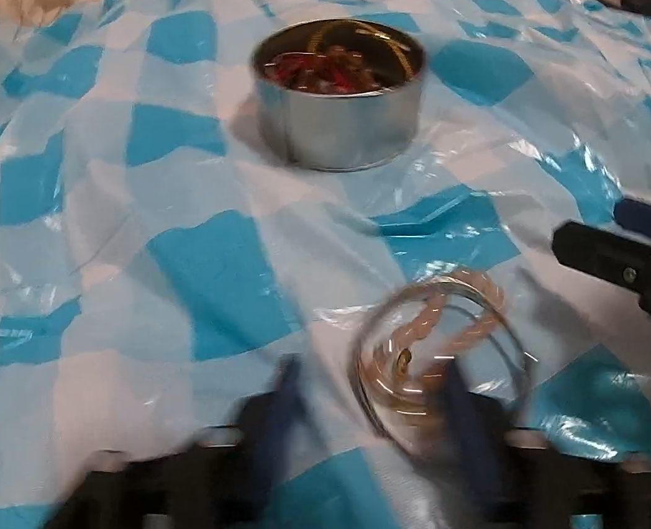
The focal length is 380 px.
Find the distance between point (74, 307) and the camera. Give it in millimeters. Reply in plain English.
The estimated depth of point (74, 307) from the camera is 150 mm.
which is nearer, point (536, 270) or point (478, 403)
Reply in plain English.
Of point (536, 270) and point (478, 403), the lower depth value goes to point (478, 403).
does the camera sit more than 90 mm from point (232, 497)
No
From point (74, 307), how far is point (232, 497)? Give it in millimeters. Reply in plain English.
The 3D distance between point (74, 307) and point (232, 497) comes to 131 mm.
